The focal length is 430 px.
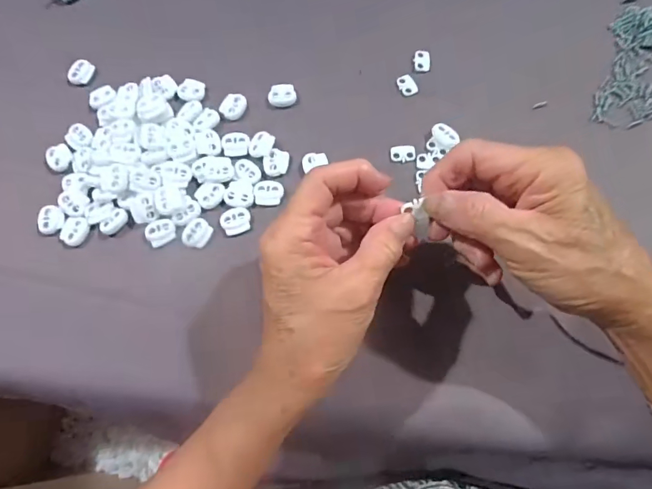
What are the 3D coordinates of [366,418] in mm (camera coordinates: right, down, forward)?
(27, 118, 292)

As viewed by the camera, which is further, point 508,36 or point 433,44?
point 433,44

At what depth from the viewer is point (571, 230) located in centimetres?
20.3

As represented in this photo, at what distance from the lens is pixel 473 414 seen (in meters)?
0.280

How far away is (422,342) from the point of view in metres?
0.306

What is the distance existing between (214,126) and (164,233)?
9.4 cm

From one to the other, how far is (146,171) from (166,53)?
39.7 cm

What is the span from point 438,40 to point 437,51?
0.66 inches

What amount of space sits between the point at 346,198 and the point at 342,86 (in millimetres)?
564

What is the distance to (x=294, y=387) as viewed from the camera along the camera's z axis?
0.712ft

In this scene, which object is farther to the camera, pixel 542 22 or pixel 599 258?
pixel 542 22

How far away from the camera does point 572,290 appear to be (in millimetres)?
205

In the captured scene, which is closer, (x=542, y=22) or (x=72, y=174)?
(x=72, y=174)

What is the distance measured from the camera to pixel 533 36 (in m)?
0.599

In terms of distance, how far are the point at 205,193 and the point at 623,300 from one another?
0.875ft

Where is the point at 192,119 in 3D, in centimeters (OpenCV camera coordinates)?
(-10.5, -9.8, 33.8)

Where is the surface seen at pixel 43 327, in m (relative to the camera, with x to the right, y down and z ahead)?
(-0.277, 0.081, 0.421)

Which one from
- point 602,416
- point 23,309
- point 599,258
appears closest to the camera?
point 599,258

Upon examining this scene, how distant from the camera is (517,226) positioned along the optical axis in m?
0.210

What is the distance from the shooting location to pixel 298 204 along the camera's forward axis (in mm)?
222

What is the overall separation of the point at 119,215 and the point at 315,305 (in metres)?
0.191

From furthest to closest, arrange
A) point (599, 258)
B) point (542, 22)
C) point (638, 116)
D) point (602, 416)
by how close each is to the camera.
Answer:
point (542, 22) > point (638, 116) > point (602, 416) > point (599, 258)

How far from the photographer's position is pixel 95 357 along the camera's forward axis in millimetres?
472
